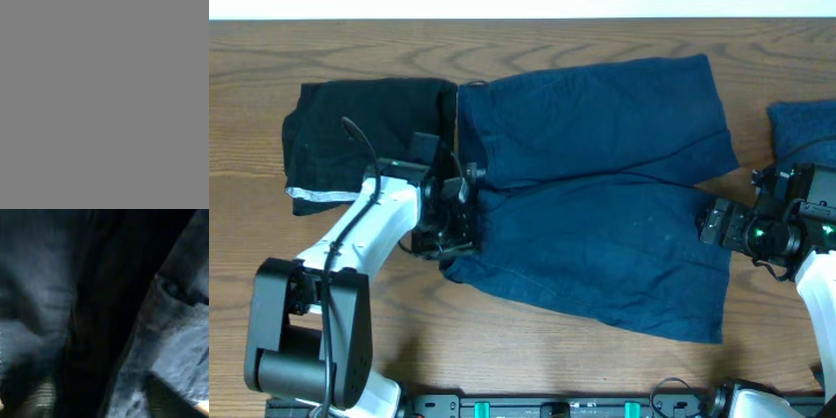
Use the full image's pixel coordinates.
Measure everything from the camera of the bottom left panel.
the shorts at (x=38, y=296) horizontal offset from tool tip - Left by 2.9 cm
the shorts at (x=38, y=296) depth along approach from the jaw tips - 2.0 cm
